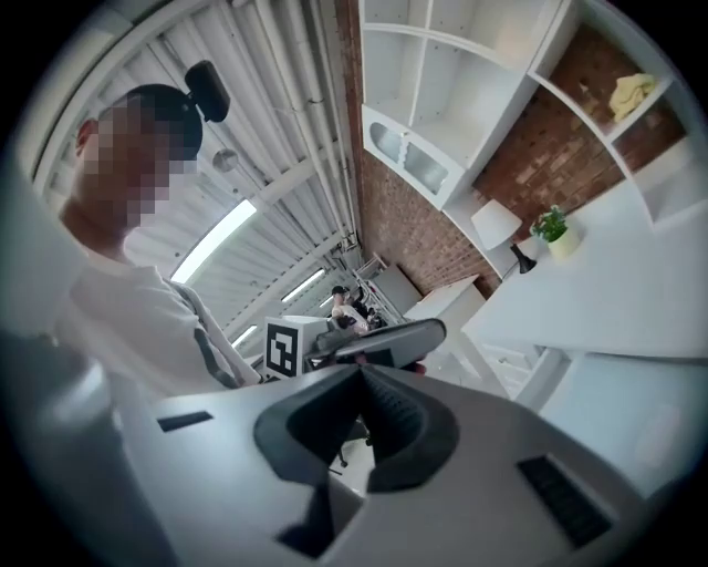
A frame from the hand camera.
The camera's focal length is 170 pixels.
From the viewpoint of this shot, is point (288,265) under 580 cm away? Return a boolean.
True

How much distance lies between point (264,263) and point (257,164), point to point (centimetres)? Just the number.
178.4

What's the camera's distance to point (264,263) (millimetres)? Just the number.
2794

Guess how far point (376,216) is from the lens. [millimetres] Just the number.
2357

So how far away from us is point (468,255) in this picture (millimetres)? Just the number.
1271

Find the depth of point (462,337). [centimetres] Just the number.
118.5

